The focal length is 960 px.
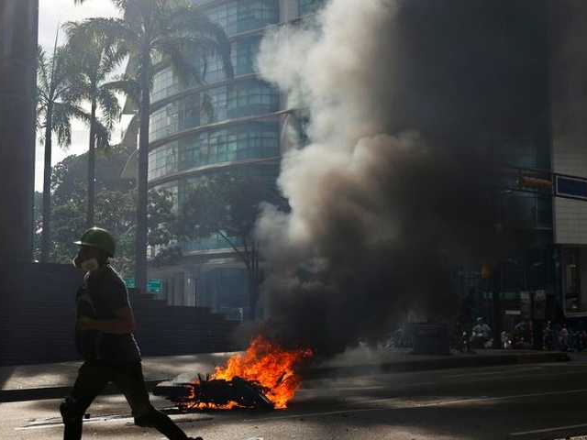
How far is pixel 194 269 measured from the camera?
68261 millimetres

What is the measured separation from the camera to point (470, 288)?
2291cm

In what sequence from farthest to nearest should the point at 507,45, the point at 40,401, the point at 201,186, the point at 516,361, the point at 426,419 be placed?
the point at 201,186, the point at 516,361, the point at 507,45, the point at 40,401, the point at 426,419

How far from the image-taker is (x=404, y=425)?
361 inches

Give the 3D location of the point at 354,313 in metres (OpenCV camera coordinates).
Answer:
(0.82, 1.25, 12.87)

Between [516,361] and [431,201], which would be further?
[516,361]

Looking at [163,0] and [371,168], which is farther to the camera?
[163,0]

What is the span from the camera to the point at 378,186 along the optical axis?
47.2 feet

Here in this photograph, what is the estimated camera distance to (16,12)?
26.5m

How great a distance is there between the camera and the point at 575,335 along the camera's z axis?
34.9 meters

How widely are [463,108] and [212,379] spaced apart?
6.97m

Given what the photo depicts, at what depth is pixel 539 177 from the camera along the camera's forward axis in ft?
98.8

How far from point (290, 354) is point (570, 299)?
5008 centimetres

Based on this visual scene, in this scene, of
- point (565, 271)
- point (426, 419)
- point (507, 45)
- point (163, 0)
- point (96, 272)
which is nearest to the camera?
point (96, 272)

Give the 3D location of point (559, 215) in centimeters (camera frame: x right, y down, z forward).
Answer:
(1515, -24, 5493)

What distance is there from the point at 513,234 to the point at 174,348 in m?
9.04

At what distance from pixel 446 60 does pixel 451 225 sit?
8.79 feet

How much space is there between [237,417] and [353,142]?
617 cm

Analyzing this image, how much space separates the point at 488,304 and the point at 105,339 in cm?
3650

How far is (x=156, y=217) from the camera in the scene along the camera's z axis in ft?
178

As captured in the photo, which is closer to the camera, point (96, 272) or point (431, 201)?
point (96, 272)

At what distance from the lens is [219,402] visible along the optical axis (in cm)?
1061

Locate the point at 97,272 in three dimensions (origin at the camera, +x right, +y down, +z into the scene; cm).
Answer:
(-129, 35, 632)
